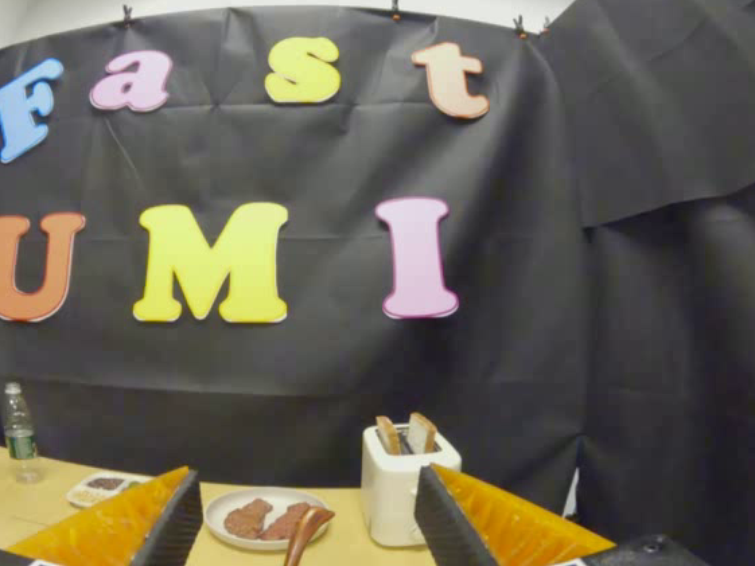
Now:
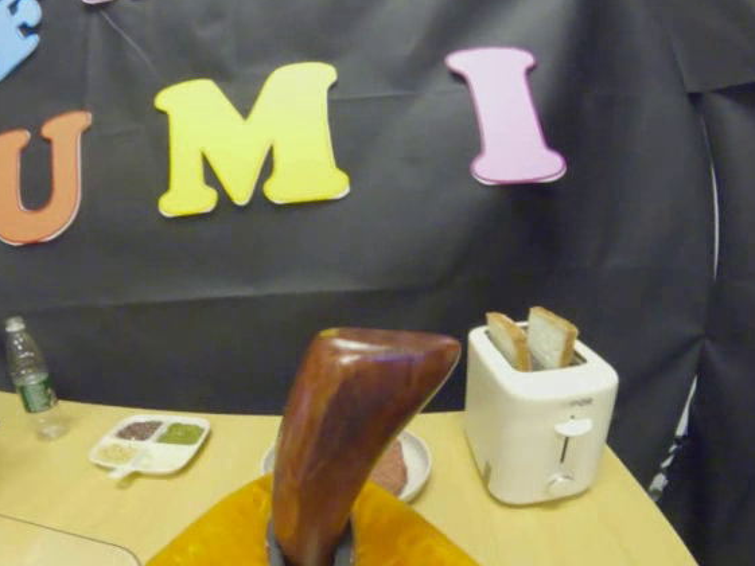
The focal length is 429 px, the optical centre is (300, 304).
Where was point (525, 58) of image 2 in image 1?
[440, 208]
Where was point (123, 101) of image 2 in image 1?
[113, 212]
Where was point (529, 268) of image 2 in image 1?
[423, 383]
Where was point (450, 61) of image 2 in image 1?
[379, 210]
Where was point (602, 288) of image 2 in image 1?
[489, 397]
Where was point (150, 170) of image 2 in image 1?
[129, 277]
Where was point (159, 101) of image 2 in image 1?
[143, 219]
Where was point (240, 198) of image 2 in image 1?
[199, 313]
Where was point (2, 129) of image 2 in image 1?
[5, 211]
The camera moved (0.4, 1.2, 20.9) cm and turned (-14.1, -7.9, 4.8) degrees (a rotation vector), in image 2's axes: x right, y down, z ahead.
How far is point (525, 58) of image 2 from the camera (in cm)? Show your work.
Match in image 1: (440, 208)
Lens distortion: too large to triangulate
Estimated depth ≈ 59.0 cm
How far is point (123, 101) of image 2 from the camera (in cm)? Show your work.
Match in image 1: (113, 212)
Lens distortion: too large to triangulate
Estimated depth ≈ 71.5 cm
